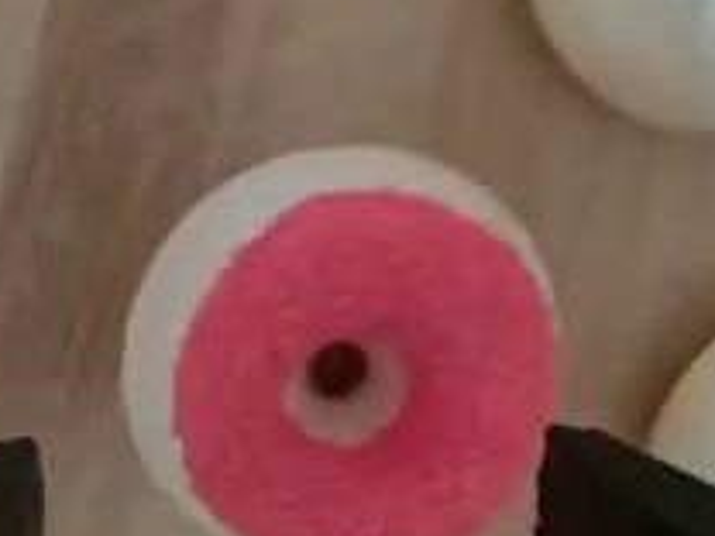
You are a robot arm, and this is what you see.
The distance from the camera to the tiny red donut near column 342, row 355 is 126 mm.
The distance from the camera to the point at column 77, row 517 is 139 mm.
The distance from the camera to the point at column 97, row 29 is 126 mm.
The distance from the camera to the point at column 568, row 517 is 101 mm.
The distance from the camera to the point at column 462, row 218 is 117 mm.
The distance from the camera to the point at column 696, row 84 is 126 mm.
